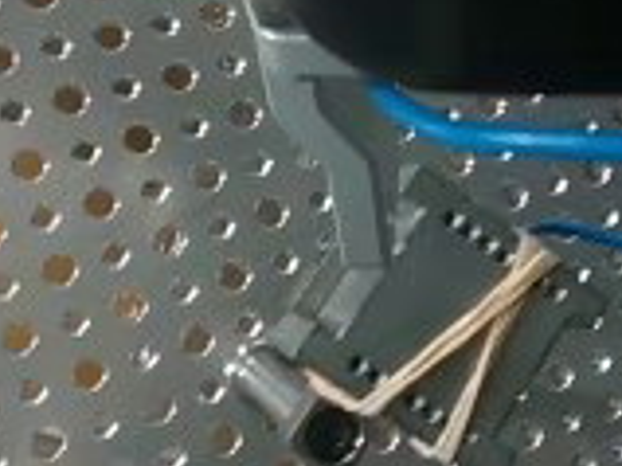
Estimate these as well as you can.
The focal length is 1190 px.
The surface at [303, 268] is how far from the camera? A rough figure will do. 34 centimetres
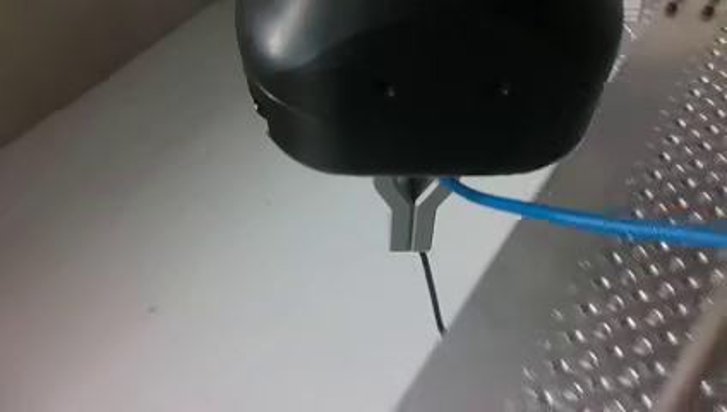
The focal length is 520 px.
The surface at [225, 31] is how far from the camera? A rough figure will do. 230 centimetres
